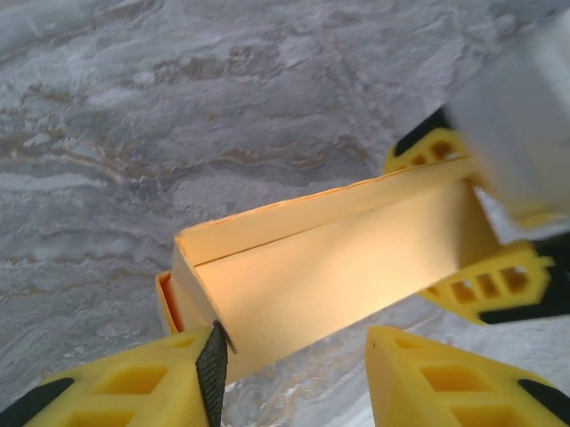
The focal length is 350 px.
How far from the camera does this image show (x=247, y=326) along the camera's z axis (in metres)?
0.108

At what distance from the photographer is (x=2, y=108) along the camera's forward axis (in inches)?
9.59

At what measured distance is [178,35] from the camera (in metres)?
0.314

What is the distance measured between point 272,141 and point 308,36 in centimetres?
14.3

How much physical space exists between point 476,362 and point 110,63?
1.050 feet

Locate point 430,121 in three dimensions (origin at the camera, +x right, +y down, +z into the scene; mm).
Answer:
(61, -40, 150)

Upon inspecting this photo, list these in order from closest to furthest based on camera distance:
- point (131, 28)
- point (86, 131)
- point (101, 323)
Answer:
point (101, 323), point (86, 131), point (131, 28)

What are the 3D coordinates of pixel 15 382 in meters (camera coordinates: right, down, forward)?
(-0.143, 0.088, 0.180)

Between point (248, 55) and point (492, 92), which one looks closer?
point (492, 92)

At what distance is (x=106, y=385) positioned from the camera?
0.205 ft

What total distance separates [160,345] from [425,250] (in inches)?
4.35

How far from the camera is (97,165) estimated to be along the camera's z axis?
24.3cm

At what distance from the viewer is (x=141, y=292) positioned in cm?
21.4

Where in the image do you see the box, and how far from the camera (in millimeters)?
(338, 258), 129 millimeters

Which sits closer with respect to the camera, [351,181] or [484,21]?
[351,181]

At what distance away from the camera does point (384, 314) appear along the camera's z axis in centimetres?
24.5

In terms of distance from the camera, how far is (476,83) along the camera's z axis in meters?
0.081

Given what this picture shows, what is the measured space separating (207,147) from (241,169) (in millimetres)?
32
